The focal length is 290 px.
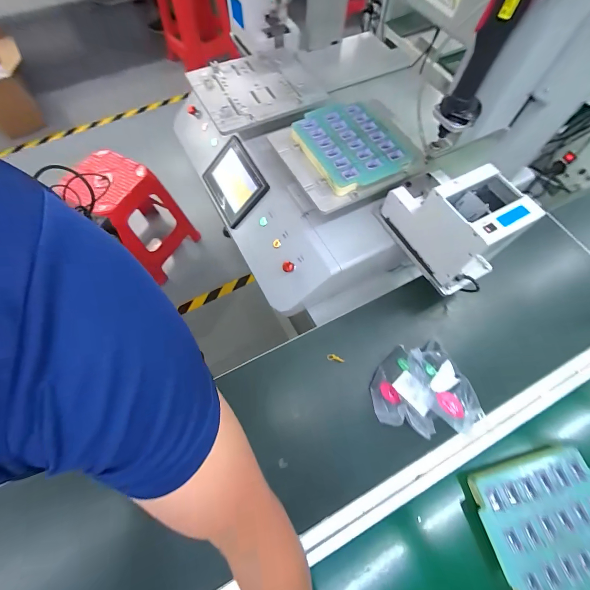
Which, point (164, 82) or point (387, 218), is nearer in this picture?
point (387, 218)

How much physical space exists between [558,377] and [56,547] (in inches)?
40.58

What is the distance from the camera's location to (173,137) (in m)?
2.33

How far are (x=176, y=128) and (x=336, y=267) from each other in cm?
67.4

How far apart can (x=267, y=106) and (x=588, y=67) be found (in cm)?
59.3

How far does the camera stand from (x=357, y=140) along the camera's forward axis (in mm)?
609

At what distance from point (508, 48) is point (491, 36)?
2.8 cm

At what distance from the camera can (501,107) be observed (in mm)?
449

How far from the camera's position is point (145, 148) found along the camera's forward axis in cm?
243.8

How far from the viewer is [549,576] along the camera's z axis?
1.461ft

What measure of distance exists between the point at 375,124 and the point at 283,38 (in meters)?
0.45

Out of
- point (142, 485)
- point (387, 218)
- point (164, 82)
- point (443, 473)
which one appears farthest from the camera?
point (164, 82)

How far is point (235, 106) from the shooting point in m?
0.70

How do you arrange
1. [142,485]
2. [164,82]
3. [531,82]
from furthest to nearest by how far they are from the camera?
[164,82] > [531,82] > [142,485]

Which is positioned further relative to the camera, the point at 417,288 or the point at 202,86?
the point at 202,86

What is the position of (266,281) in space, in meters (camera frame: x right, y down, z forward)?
(-0.066, -0.031, 0.668)

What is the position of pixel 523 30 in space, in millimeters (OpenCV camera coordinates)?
(276, -319, 352)

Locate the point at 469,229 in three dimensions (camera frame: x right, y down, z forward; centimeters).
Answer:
(27.0, -10.2, 44.9)

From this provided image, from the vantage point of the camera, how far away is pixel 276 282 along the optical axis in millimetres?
653

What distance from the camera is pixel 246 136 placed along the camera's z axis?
2.410 ft

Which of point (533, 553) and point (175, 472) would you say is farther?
point (533, 553)

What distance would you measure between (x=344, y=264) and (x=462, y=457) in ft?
1.35

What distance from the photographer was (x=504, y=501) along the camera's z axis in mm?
489
